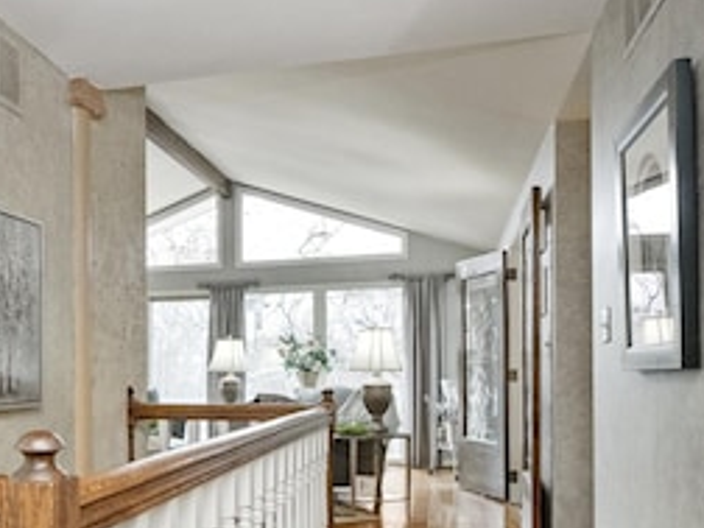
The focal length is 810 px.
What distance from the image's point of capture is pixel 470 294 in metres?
7.31

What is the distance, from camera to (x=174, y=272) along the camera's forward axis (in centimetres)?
935

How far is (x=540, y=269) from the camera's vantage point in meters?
4.59

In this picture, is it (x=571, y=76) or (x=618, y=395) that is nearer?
(x=618, y=395)

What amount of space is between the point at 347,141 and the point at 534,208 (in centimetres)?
171

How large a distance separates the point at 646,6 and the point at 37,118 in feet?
6.38

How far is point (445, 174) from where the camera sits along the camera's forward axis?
6.27m

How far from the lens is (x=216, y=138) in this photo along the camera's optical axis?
273 inches

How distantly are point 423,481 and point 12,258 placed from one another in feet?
19.3

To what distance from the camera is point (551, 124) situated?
4416mm

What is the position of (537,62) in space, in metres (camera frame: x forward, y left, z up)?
(3.73, -0.72, 0.80)

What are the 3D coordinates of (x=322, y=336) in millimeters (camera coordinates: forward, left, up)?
(9145, 368, -833)

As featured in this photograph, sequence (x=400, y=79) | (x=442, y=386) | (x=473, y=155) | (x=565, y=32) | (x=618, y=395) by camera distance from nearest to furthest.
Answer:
(x=618, y=395) → (x=565, y=32) → (x=400, y=79) → (x=473, y=155) → (x=442, y=386)

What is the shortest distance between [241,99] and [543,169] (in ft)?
6.33

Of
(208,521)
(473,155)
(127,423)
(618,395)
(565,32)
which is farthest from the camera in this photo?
(473,155)

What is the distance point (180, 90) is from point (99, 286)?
2323mm

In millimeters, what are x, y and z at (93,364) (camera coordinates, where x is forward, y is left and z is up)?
(3277, 1098, -421)

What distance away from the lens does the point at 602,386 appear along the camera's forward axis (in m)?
2.83

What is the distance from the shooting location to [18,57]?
9.09 ft

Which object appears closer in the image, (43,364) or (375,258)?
(43,364)

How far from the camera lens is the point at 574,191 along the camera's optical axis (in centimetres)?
417

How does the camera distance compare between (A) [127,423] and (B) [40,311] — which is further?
(A) [127,423]

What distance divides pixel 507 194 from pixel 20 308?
443cm
